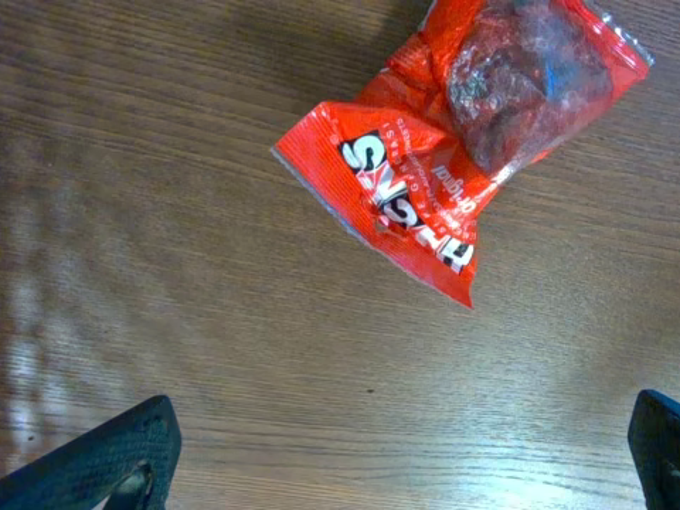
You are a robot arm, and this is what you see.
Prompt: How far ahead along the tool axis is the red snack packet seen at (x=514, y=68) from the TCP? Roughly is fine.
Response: About 14 centimetres, forward only.

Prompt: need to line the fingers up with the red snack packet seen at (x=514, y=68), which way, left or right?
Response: Right, that's it.

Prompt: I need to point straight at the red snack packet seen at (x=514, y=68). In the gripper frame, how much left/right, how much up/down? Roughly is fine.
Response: It's 5 centimetres to the right and 6 centimetres up.

